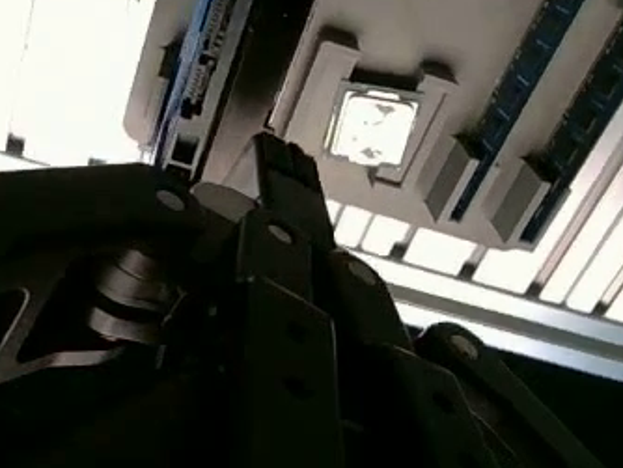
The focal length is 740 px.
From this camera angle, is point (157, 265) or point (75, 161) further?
point (75, 161)

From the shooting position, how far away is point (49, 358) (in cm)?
10.0

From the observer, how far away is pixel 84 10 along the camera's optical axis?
311 millimetres

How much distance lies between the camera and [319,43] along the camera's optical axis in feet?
1.030

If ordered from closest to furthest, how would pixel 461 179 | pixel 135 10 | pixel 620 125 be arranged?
pixel 135 10 → pixel 461 179 → pixel 620 125

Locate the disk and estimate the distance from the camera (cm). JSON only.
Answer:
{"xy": [249, 19], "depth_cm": 16.9}

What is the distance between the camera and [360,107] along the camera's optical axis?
327 mm

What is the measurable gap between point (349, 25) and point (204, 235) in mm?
223

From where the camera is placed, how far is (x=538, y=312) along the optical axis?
42.1 centimetres

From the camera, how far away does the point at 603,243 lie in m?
0.402

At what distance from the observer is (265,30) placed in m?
0.171

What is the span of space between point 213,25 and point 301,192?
0.160 feet

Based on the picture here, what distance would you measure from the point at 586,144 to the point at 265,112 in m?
0.200

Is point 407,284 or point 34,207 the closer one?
point 34,207

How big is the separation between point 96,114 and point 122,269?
0.247 meters

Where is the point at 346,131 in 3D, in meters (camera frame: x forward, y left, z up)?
(0.333, -0.014, 0.045)

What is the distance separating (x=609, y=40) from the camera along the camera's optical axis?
1.105 feet

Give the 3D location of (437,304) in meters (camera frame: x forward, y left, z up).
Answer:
(0.412, -0.067, -0.039)
